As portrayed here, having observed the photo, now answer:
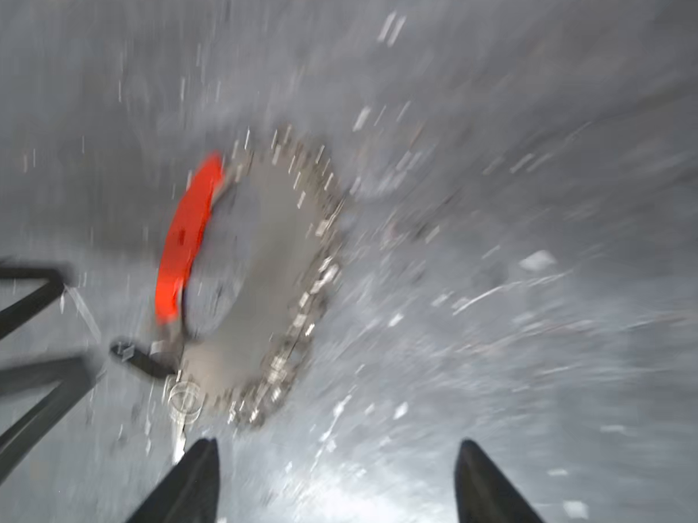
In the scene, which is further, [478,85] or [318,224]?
[318,224]

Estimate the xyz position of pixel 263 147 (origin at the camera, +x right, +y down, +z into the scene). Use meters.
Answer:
(-0.057, -0.071, 0.252)

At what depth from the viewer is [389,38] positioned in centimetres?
21.9

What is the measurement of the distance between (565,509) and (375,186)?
17.1 cm

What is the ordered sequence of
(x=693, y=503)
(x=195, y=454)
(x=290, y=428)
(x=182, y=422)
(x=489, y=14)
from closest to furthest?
(x=195, y=454) < (x=693, y=503) < (x=489, y=14) < (x=290, y=428) < (x=182, y=422)

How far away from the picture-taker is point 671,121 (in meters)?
0.168

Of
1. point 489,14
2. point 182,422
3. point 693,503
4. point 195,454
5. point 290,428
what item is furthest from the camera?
point 182,422

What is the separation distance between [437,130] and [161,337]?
0.759 feet

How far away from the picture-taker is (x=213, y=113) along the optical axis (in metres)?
0.270

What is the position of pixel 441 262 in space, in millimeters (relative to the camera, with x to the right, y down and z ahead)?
(48, 0, 206)

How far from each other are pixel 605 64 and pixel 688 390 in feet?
0.451

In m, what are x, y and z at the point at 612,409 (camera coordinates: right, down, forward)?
(0.115, 0.060, 0.176)

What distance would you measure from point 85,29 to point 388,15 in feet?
0.959

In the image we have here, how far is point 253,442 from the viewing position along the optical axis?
24.8 cm

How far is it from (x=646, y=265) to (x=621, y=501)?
0.095 m

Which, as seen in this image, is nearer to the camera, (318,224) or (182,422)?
(318,224)

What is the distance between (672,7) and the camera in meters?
0.169

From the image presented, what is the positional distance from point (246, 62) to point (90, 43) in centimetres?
18.2

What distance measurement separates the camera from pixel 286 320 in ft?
0.792

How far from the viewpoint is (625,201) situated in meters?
0.175

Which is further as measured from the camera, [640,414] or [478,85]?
[478,85]

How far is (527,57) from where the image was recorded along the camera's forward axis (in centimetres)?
19.1

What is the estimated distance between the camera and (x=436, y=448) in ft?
0.672
